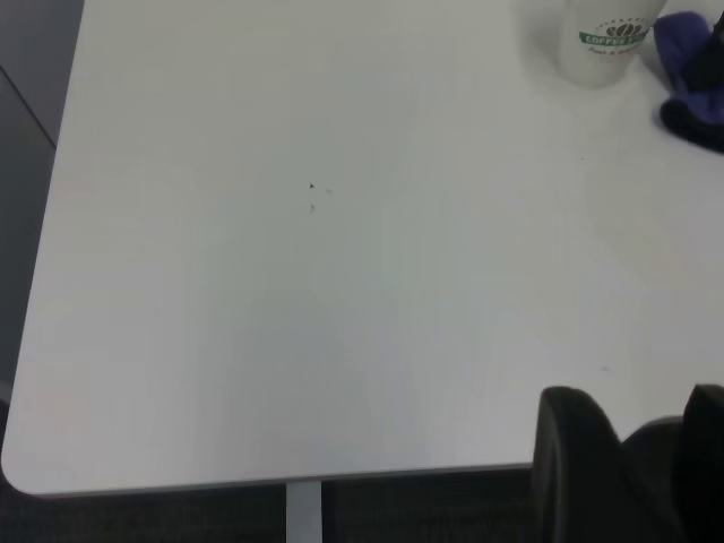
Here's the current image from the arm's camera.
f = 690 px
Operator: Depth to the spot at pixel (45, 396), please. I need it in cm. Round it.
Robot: ~49 cm
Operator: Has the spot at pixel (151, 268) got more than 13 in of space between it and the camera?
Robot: yes
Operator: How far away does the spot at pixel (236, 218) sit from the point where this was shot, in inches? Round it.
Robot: ~22 in
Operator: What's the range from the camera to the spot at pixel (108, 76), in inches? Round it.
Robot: ~24 in
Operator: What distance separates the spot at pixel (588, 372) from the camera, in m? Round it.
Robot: ~0.49 m
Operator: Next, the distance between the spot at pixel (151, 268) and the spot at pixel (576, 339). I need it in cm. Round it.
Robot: ~32 cm
